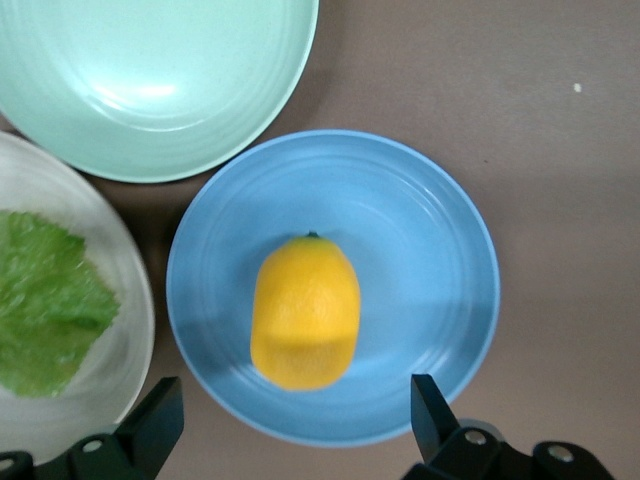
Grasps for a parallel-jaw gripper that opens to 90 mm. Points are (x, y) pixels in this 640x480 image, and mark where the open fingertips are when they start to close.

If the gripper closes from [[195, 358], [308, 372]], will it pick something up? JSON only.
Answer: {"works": false, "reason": "finger_hits_object"}

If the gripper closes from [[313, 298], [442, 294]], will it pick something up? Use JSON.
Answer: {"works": false, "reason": "finger_hits_object"}

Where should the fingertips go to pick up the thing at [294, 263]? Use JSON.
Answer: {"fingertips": [[239, 301], [376, 307]]}

